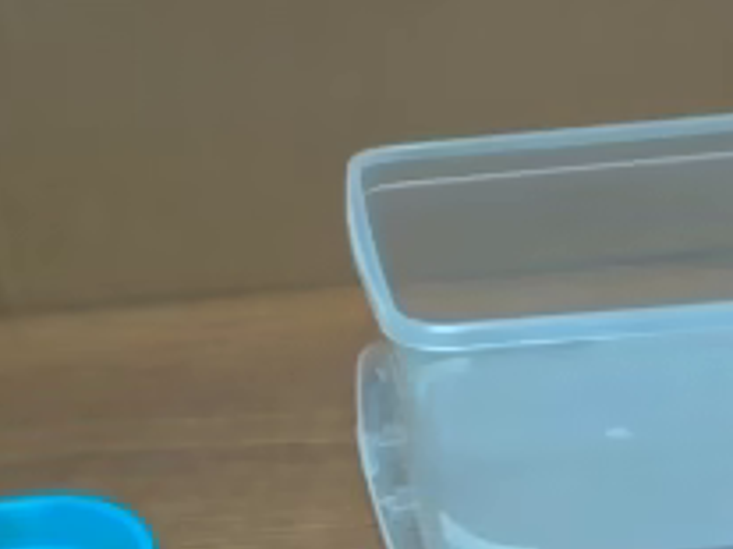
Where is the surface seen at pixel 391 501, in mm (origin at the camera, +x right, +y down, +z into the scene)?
(9, 88, 442)

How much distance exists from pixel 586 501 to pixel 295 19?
30.6cm

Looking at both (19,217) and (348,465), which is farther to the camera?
(19,217)

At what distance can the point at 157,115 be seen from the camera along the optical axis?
604 mm

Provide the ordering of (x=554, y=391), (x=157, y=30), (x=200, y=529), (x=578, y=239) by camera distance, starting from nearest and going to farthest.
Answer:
(x=554, y=391) → (x=200, y=529) → (x=578, y=239) → (x=157, y=30)

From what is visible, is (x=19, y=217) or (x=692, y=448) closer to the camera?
(x=692, y=448)

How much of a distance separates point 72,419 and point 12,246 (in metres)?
0.142

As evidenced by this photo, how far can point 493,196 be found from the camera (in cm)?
50.4

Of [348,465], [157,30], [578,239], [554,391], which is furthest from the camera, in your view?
[157,30]

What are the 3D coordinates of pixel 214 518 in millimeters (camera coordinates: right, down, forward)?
(-61, 97, 446)

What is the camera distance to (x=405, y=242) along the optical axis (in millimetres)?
506

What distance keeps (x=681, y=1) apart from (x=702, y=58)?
0.033 m

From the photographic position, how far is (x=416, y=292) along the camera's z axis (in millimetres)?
515

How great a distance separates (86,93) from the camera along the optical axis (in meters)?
0.595

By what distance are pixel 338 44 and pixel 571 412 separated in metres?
0.288

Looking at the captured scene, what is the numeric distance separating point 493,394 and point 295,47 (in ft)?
0.940

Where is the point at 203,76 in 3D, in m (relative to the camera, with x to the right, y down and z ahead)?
(-0.085, -0.102, 0.598)

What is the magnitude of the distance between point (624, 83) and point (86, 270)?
0.308 metres

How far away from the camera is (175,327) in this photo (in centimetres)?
61.0

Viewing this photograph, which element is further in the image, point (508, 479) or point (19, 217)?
point (19, 217)

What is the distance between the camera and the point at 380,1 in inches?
23.30

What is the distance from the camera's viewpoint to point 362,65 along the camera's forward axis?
0.605 m

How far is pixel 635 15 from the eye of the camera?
1.999 ft
